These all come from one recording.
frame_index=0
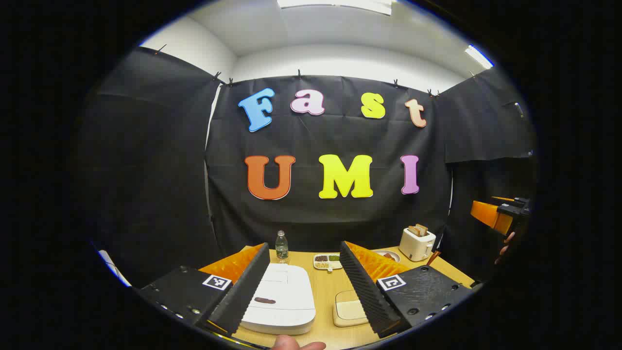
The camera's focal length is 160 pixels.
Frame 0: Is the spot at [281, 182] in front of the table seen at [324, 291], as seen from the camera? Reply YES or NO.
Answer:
NO.
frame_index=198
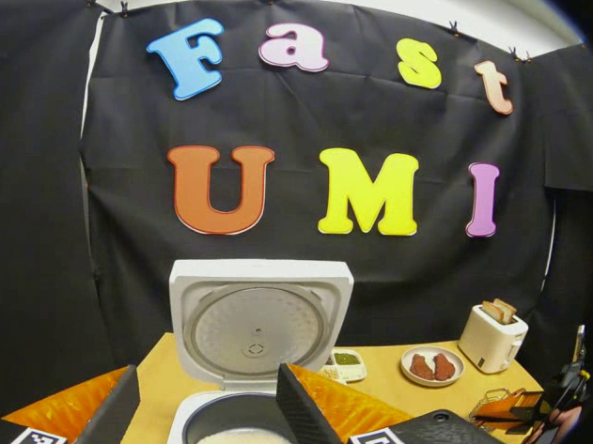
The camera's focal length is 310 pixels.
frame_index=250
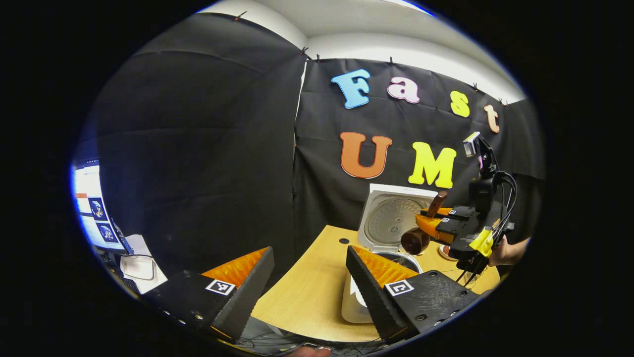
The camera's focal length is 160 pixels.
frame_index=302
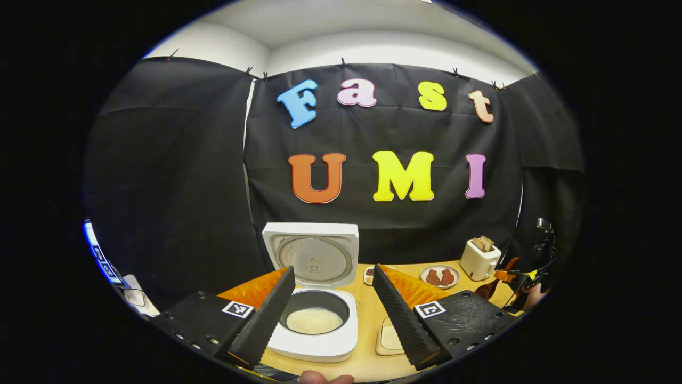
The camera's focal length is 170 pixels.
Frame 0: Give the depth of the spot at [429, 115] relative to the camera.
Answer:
80.4 centimetres.
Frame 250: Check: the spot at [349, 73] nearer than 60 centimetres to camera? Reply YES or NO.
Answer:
NO.
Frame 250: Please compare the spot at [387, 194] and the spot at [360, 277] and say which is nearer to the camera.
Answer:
The spot at [360, 277].
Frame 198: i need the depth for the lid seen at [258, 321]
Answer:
37.1 centimetres.
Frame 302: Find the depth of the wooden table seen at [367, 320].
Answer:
40.7 centimetres.
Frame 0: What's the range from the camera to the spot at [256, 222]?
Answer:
89.0 centimetres.
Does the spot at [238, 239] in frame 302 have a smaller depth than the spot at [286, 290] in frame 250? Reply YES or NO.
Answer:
NO.
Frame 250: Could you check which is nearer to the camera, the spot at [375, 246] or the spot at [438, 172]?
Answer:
The spot at [375, 246].
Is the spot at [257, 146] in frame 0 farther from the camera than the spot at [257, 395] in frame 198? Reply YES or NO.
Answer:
YES.
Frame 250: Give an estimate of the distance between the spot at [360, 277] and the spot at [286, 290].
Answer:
43.5 centimetres.
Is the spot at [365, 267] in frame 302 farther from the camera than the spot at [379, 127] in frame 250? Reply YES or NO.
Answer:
NO.
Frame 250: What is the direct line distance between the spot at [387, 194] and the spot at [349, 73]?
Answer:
98.0 centimetres.
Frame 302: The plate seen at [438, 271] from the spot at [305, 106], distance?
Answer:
121.3 centimetres.
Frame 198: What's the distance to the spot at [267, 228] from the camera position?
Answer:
89.0 centimetres.
